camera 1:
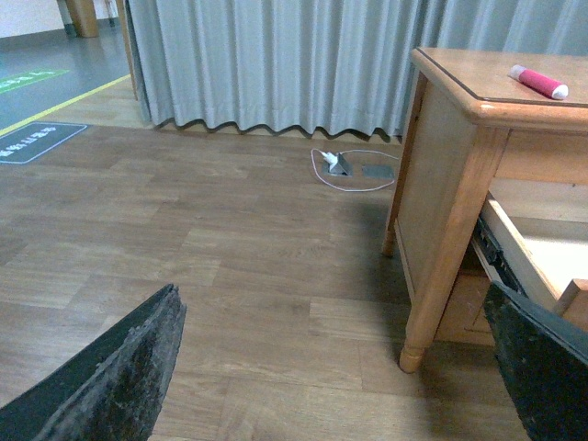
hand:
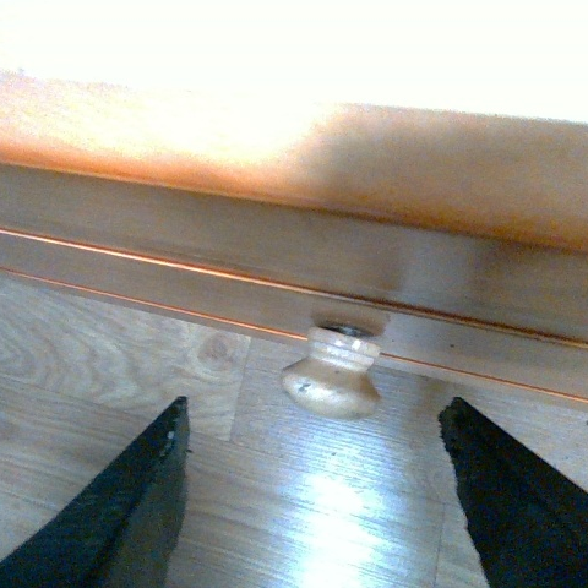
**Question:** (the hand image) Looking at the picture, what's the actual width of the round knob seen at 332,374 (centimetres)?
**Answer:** approximately 2.1 cm

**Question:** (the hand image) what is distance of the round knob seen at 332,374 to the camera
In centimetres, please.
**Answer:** approximately 11.5 cm

